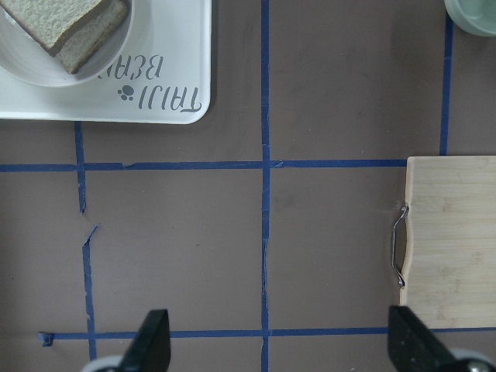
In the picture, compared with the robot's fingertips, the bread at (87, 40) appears higher.
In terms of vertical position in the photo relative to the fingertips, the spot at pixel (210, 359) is further down.
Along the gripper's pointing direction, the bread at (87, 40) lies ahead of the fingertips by 28.9 centimetres.
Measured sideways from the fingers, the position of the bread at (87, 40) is 20.8 centimetres left.
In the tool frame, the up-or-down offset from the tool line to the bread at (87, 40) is 20.7 centimetres up.
